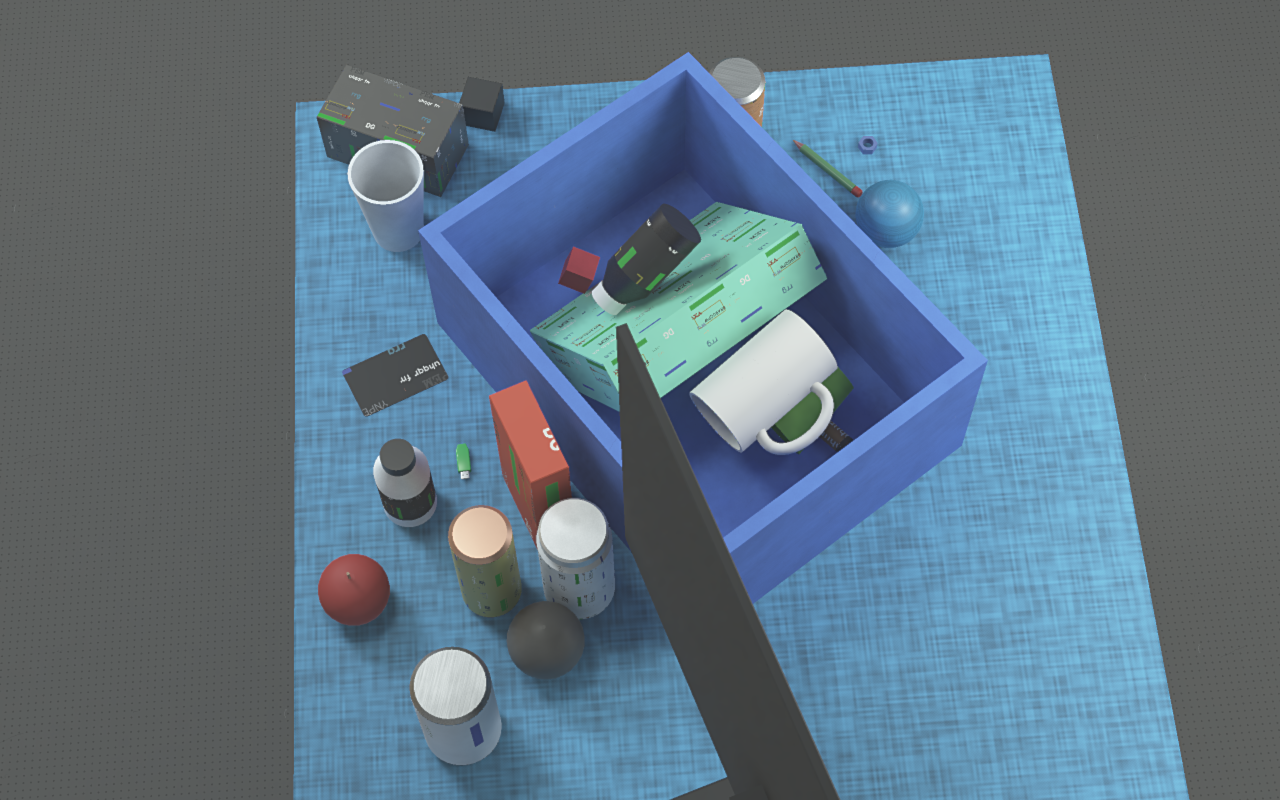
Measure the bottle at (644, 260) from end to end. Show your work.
Physical size ≈ 10.9 cm
Endpoints: (600, 306), (686, 217)
Size in the image = √((686 - 600)² + (306 - 217)²) = 124 px
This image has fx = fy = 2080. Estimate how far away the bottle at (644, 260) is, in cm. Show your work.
Depth = focal length · physical size / size in the image = 2080 · 10.9 / 124 = 182.8 cm
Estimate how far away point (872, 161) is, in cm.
203.0
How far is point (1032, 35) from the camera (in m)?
2.968
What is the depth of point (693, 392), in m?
1.788
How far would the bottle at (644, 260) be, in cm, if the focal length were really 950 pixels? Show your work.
Depth = focal length · physical size / size in the image = 950 · 10.9 / 124 = 83.5 cm
